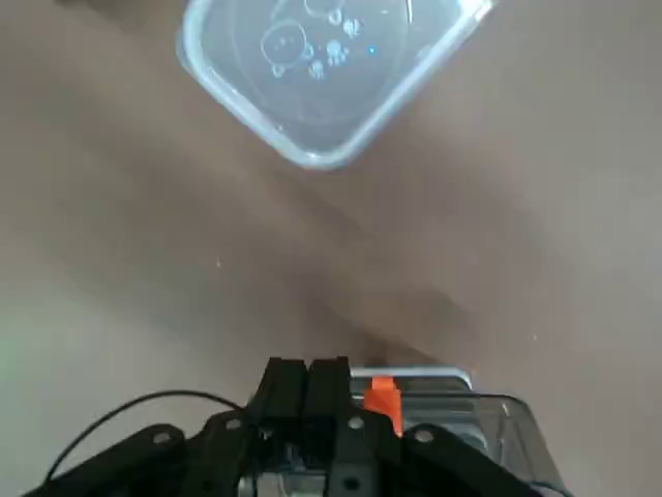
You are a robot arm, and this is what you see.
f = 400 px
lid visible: Yes.
